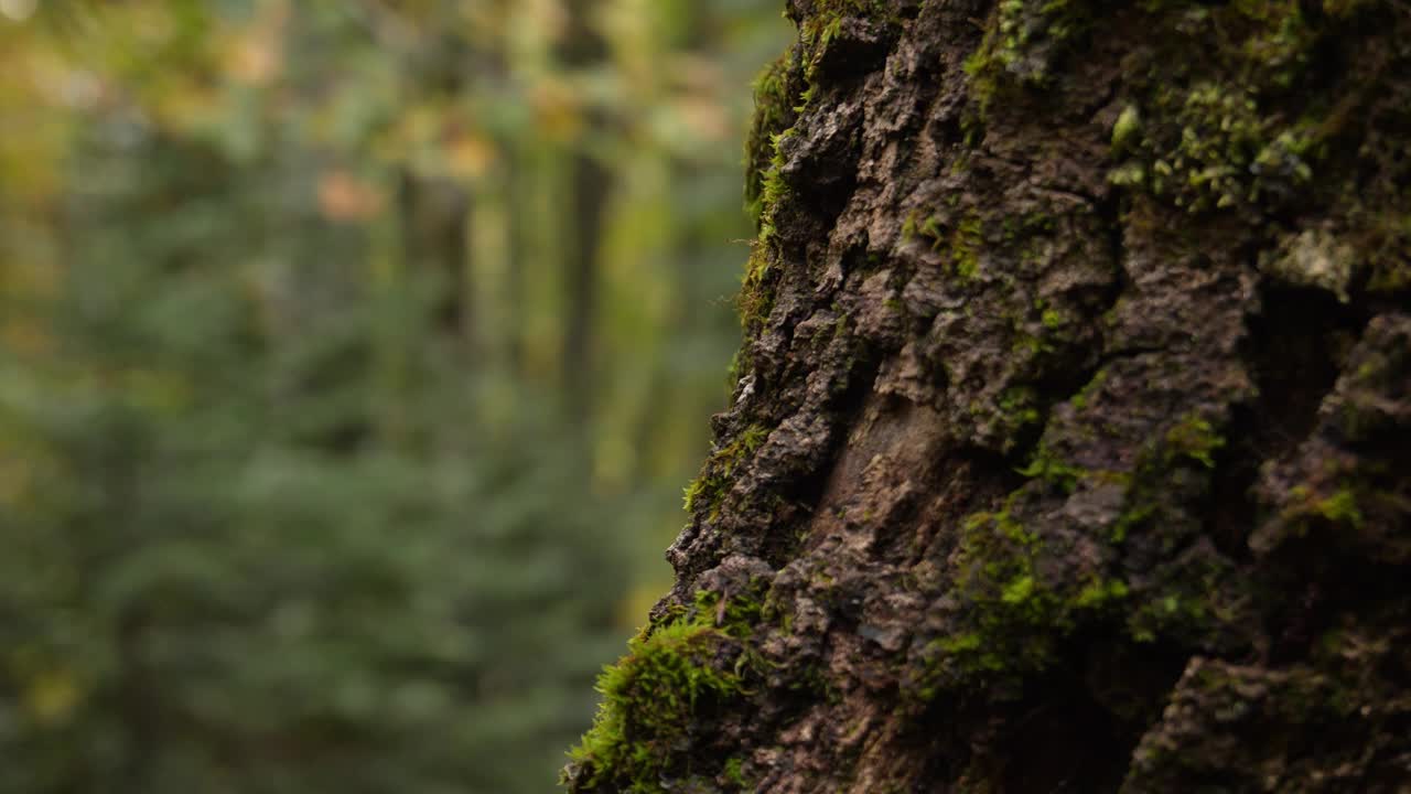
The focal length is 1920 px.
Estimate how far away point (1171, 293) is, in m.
0.54
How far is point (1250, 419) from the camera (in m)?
0.53
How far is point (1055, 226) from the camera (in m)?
0.56
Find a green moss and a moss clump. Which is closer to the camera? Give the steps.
Green moss: pixel (654, 704), depth ≈ 59.9 cm
Moss clump: pixel (1218, 149), depth ≈ 53.3 cm
Compare the depths: 53.3 < 59.9
Answer: moss clump
